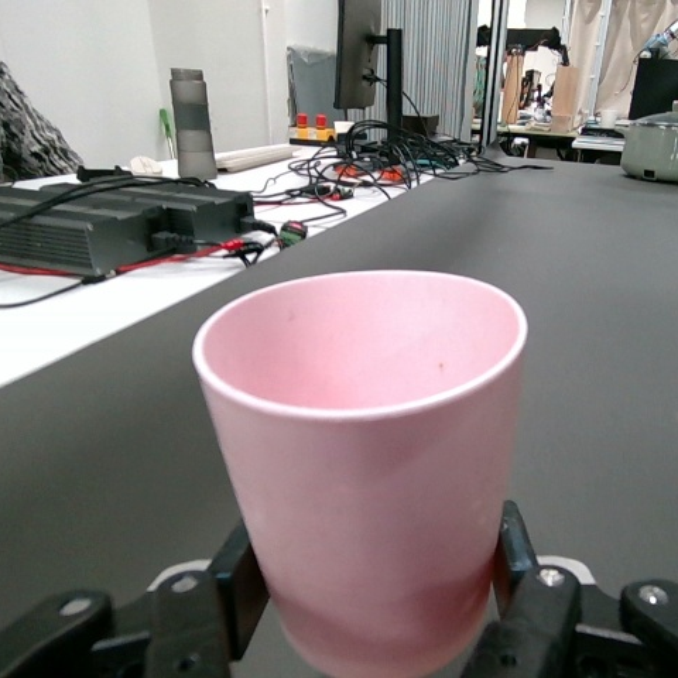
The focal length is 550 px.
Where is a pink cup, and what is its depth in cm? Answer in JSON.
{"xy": [360, 389], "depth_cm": 14.7}
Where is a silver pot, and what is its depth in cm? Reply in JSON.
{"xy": [677, 144], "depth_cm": 134.8}
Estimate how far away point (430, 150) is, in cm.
147.6
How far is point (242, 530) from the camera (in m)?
0.139
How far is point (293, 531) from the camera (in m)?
0.099
